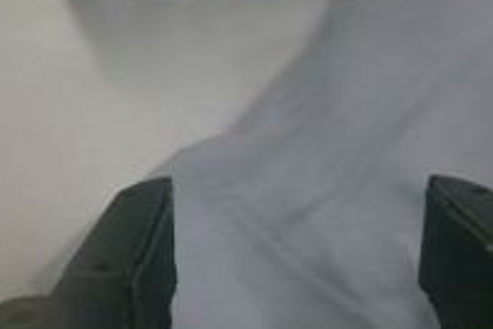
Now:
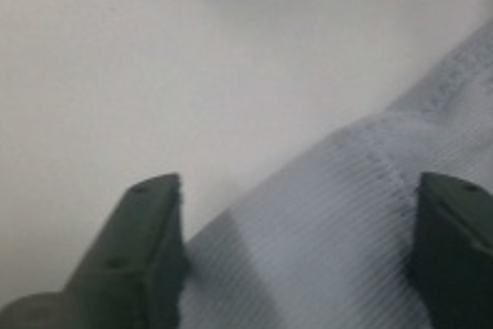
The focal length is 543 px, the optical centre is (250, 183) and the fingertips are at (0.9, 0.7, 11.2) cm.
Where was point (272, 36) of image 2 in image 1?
[150, 91]
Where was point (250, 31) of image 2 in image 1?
[135, 89]
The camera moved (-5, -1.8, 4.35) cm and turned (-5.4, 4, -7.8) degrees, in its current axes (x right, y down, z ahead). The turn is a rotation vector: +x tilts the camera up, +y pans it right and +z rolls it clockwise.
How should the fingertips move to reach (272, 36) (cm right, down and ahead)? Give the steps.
Match in image 1: (150, 91)
Lens distortion: small
Without the rotation = (150, 91) rotated by (5.4, -4, 7.8) degrees = (125, 20)
Parallax in x = 125 − 272 = -147 px
Pixels from centre = 125 − 250 = -125 px
Depth = (focal length × move right − pixels from centre × move ahead) / parallax = (543 × (-5) − (-125) × 4.35) / (-147) = (-2715 − (-543.75)) / (-147) = -2171.25 / (-147) = 14.8 cm
Right of the camera = (x − centre x) × depth / focal length = (272 − 250) × 14.8 / 543 = 0.6 cm
Down from the camera = (y − centre y) × depth / focal length = (36 − 183) × 14.8 / 543 = -4.0 cm
Offset = (right, down, depth) − fingertips = (0.6, -4.0, 14.8) − (0.9, 0.7, 11.2) = (-0.3, -4.7, 3.6) cm
Would the fingertips close on that exact spot? no
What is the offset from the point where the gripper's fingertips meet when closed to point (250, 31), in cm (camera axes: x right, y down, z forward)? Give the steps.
Match in image 1: (135, 89)
Lens distortion: small
Without the rotation = (135, 89) rotated by (5.4, -4, 7.8) degrees = (110, 15)
Parallax in x = 110 − 250 = -140 px
Pixels from centre = 110 − 250 = -140 px
Depth = (focal length × move right − pixels from centre × move ahead) / parallax = (543 × (-5) − (-140) × 4.35) / (-140) = (-2715 − (-609)) / (-140) = -2106 / (-140) = 15.0 cm
Right of the camera = (x − centre x) × depth / focal length = (250 − 250) × 15.0 / 543 = 0.0 cm
Down from the camera = (y − centre y) × depth / focal length = (31 − 183) × 15.0 / 543 = -4.2 cm
Offset = (right, down, depth) − fingertips = (0.0, -4.2, 15.0) − (0.9, 0.7, 11.2) = (-0.9, -4.9, 3.8) cm
Would the fingertips close on that exact spot? no
